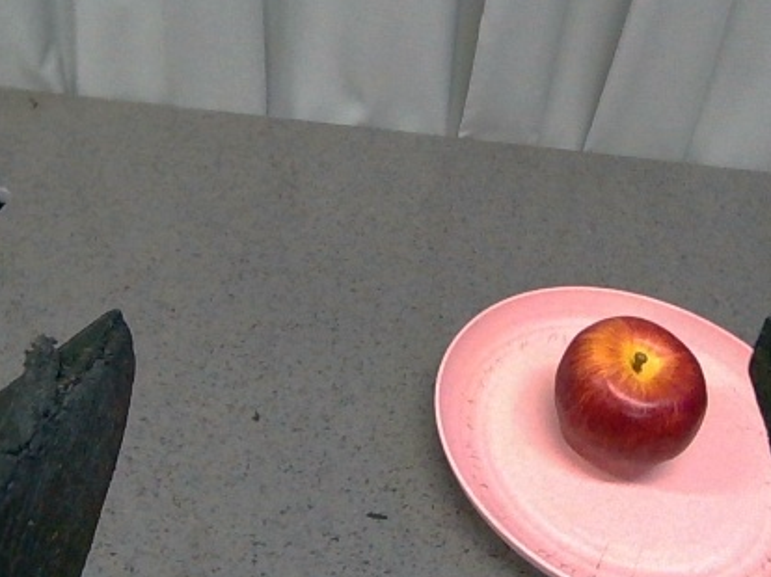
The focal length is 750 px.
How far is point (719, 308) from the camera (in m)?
0.559
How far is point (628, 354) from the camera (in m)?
0.400
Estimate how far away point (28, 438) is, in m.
0.073
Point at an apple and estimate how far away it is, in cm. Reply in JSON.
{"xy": [632, 391], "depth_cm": 38.6}
